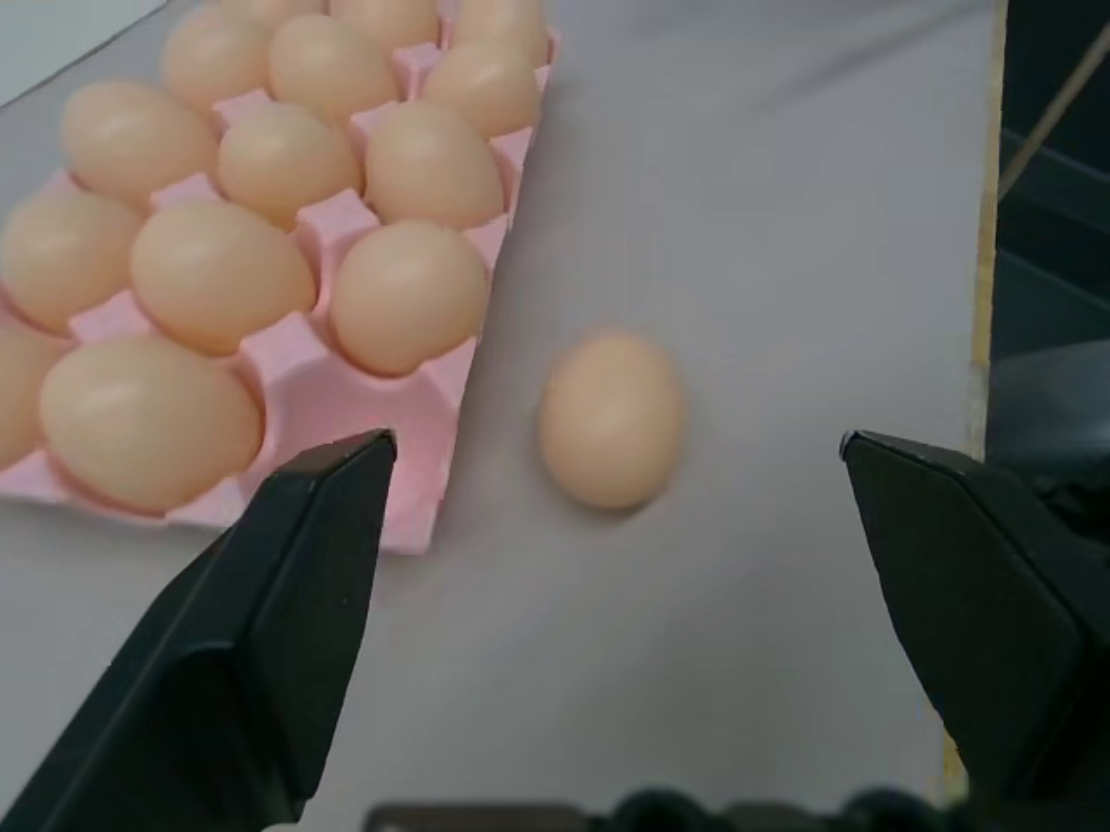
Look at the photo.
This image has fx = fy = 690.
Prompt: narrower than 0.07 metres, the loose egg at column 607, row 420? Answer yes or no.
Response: yes

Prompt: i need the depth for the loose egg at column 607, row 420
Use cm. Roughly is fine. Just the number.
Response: 16

